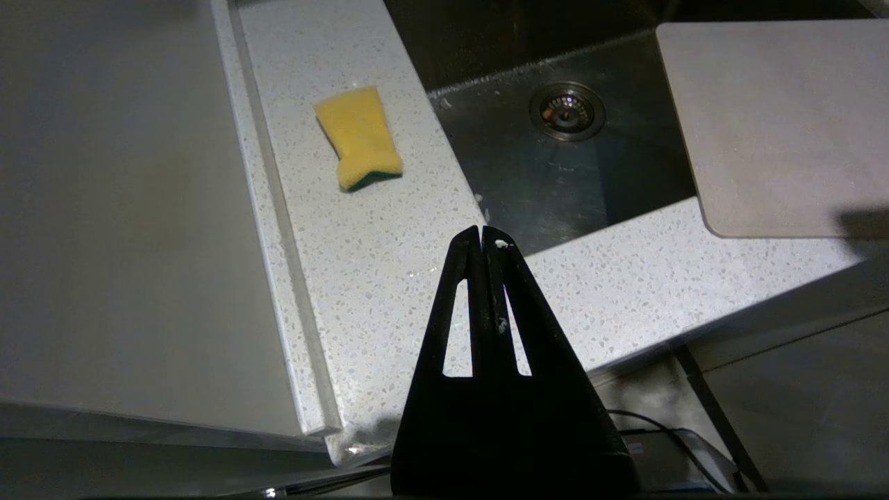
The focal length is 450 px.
<question>If a cloth were dragged sideways across the view toward the right, which would be the final one it met, the sponge or the drain?</question>
<answer>the drain</answer>
<question>From the camera's perspective, is 'to the left of the drain' a wrong description of where the sponge is?</question>
<answer>no</answer>
<question>Which vertical rule-of-thirds line is the cutting board at pixel x=779, y=84 nearer to: right or left?</question>
<answer>right</answer>
<question>Suppose a radar at the camera lens pinged once. Would the echo off the drain arrive after the echo off the sponge?</question>
<answer>yes</answer>
<question>Using a depth slice that isolates whichever of the drain and the sponge is nearer, would the slice exclude the sponge?</question>
<answer>no</answer>
